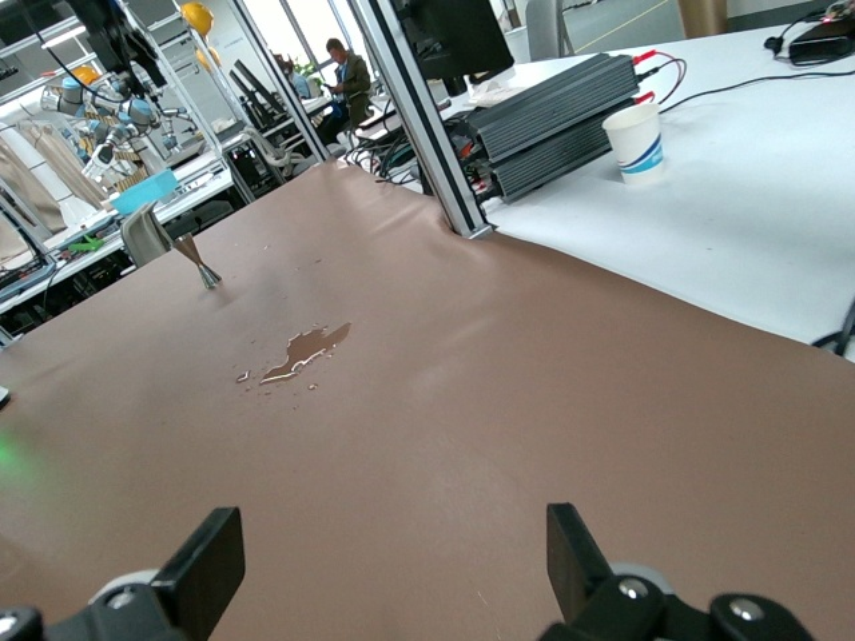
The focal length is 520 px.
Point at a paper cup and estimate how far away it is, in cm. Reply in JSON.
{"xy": [636, 139], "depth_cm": 63.7}
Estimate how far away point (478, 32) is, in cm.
97.2
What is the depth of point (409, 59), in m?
0.623
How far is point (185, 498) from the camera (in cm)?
53.2
